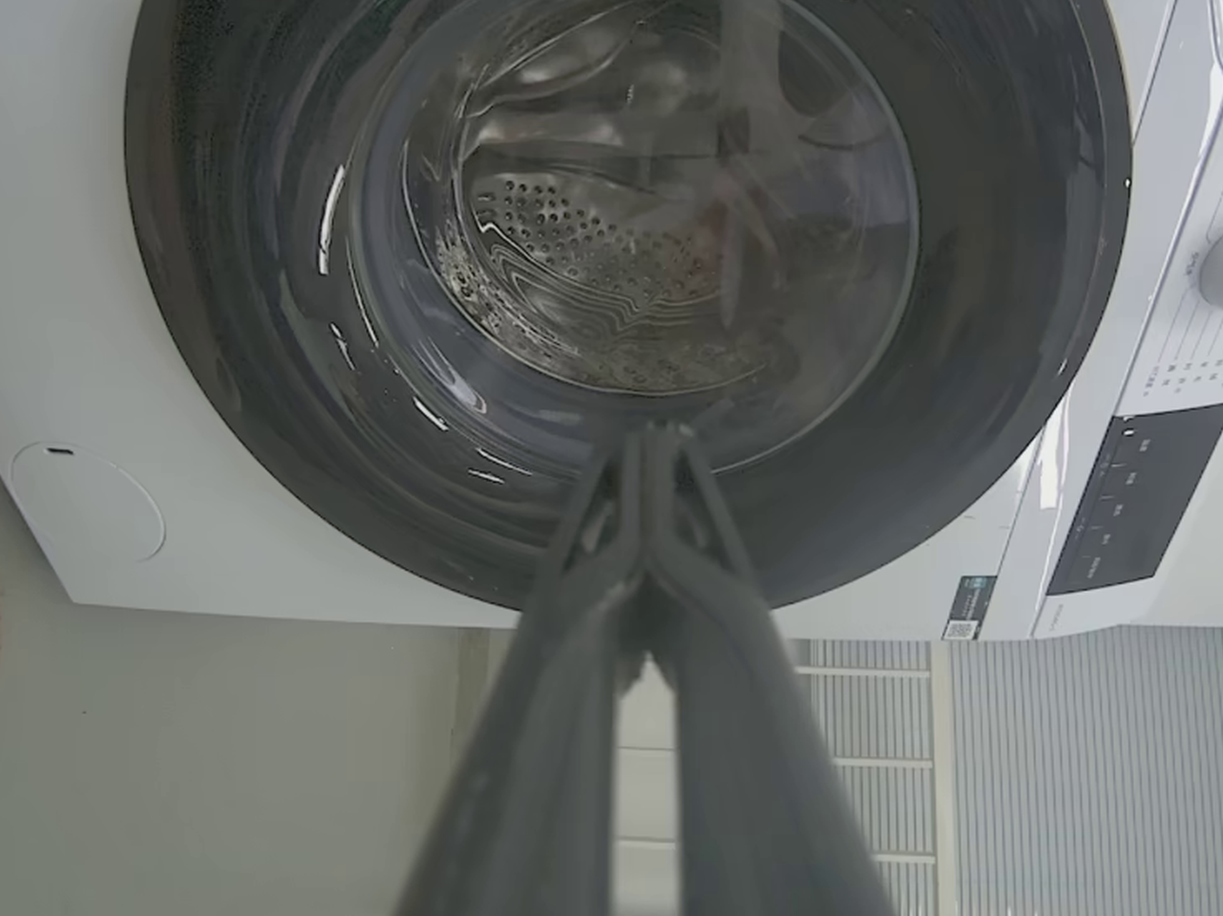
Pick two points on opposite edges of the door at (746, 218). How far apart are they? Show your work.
Actual size: about 48.5 cm
Endpoints: (135, 218), (1122, 218)
Size in the image = 1122 - 135 = 987 px
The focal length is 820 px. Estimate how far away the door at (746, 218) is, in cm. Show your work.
Depth = focal length * actual size / size in the image = 820 * 48.5 / 987 = 40.3 cm
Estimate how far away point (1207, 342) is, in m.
0.466
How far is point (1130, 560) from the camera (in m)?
0.567
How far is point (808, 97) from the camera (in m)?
0.419
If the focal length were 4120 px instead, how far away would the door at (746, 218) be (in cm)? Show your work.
Depth = focal length * actual size / size in the image = 4120 * 48.5 / 987 = 202.5 cm
